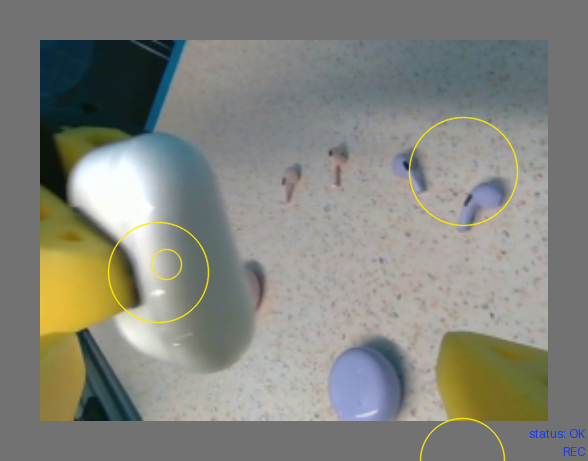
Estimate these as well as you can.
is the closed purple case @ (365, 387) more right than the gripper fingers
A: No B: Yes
B
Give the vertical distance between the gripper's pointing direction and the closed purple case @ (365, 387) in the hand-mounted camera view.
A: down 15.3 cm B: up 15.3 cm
A
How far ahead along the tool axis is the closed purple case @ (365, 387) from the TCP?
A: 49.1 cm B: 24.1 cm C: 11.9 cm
C
